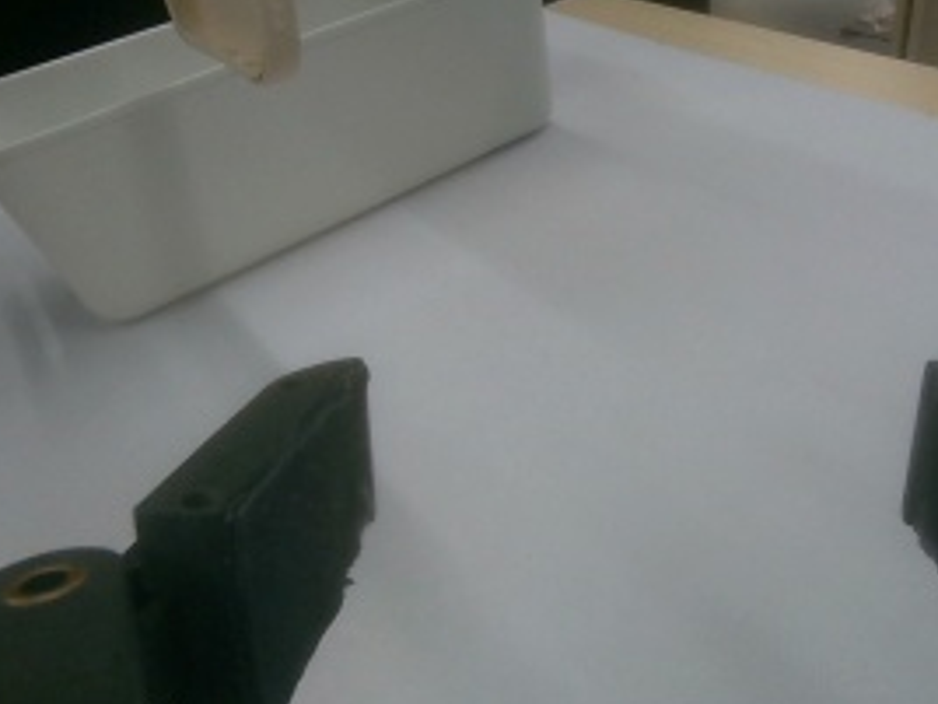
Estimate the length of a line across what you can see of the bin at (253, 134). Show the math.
True span ≈ 26.0 cm
Edges: (11, 216), (545, 36)
Span in pixels = √((545 - 11)² + (216 - 36)²) = 564 px
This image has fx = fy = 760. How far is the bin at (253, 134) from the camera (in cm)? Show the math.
Distance = focal length × true span / span in pixels = 760 × 26.0 / 564 = 35.0 cm
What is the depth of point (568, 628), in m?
0.212
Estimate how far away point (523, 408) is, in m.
0.277
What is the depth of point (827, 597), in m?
0.209
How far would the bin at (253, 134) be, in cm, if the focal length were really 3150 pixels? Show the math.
Distance = focal length × true span / span in pixels = 3150 × 26.0 / 564 = 145.2 cm
